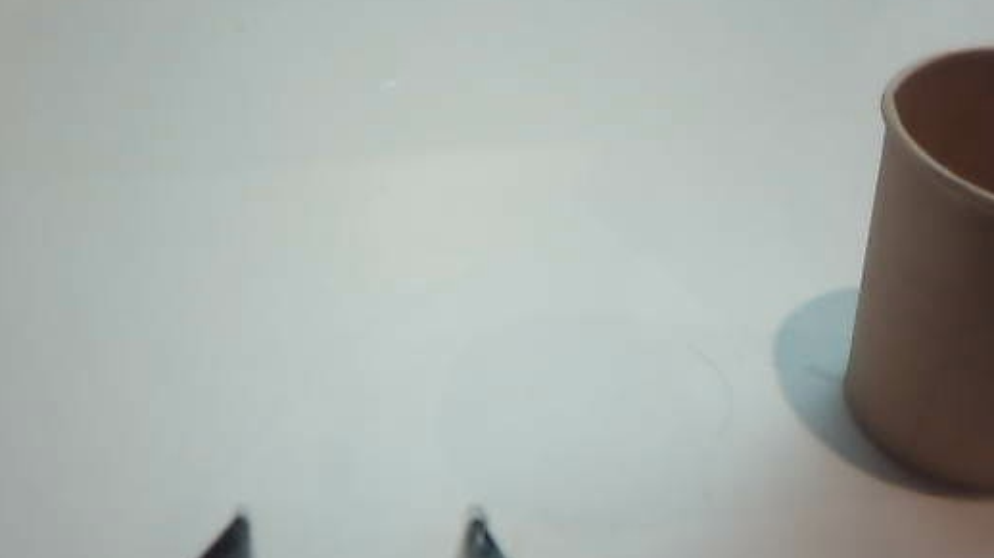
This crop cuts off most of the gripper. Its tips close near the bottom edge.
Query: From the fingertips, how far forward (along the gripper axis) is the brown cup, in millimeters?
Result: 94 mm more.
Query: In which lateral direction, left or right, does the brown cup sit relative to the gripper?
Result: Looks like right.
